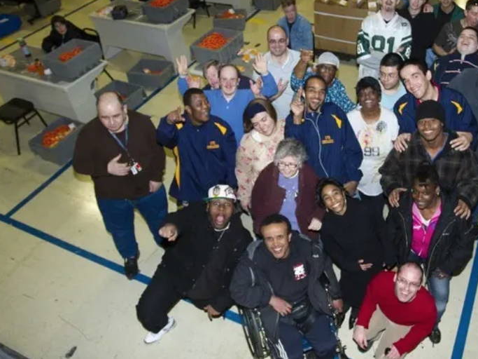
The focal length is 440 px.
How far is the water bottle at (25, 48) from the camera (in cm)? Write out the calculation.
Edge pixels: (19, 39), (30, 57)
True size: about 31.2 cm
Apparent size = sqrt((30 - 19)^2 + (57 - 39)^2) = 21 px
Distance from the camera = focal length * true size / apparent size = 440 * 31.2 / 21 = 653.7 cm
